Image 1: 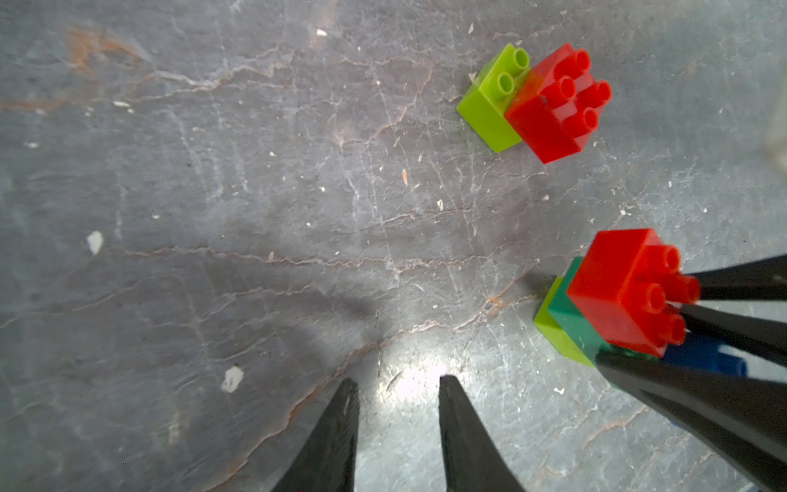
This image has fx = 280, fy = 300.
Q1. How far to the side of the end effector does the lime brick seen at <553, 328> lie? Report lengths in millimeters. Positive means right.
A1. +79

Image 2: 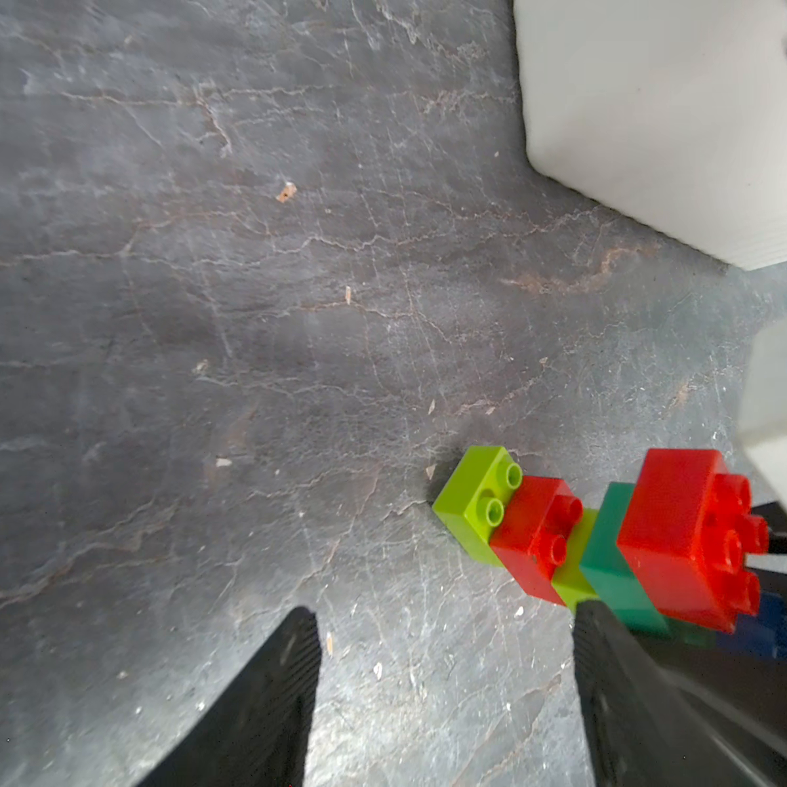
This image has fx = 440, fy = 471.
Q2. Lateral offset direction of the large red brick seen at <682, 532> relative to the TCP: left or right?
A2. right

